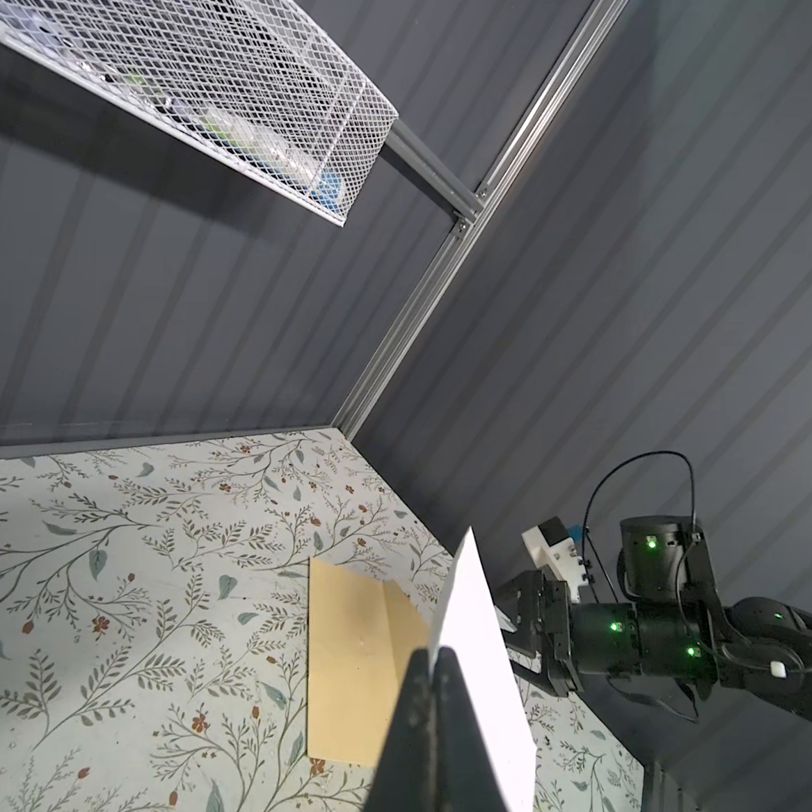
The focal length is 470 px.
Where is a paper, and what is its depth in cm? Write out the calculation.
Pixel: (368, 629)
Endpoints: (366, 765), (369, 577)
Span in pixels = √((369 − 366)² + (765 − 577)²) = 188 px
Physical span ≈ 20.7 cm
Distance = focal length × physical span / span in pixels = 470 × 20.7 / 188 = 51.8 cm
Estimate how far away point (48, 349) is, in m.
0.457
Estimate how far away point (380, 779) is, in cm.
6.4
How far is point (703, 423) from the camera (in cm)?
65.9
